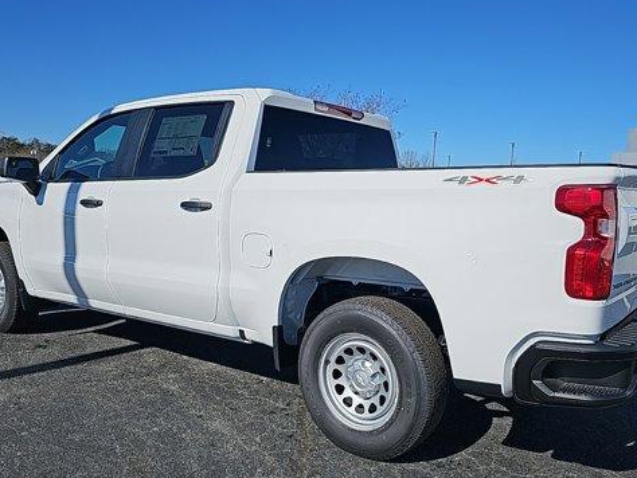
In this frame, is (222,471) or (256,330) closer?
(222,471)

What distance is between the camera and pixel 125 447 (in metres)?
3.27

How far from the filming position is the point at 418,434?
2937 millimetres

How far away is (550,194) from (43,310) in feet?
17.8

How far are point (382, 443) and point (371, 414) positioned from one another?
185 mm

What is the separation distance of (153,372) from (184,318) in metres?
0.76

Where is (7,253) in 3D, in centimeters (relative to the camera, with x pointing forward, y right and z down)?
(543, -273, 13)

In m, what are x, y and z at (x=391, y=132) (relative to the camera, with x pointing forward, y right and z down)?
(5.21, 0.64, -0.93)

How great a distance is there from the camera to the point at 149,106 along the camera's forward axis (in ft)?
14.6

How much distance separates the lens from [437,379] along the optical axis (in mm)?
2907

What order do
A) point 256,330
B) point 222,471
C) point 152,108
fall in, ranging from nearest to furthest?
point 222,471 → point 256,330 → point 152,108

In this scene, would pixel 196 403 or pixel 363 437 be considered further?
pixel 196 403

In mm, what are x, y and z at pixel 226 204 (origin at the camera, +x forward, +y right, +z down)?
(3674, -556, -206)

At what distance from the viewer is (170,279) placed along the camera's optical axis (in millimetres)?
4007

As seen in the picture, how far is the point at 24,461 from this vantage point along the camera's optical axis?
3.11 meters

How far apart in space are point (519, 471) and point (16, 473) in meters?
2.54

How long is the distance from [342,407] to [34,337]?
347cm

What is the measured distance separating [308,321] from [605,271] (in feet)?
6.27

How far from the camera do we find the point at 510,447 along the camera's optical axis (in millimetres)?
3330

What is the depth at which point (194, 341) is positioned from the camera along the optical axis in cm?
543

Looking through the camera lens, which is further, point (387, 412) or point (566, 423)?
point (566, 423)

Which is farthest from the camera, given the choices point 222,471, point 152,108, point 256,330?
point 152,108

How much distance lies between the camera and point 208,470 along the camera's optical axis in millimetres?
3022
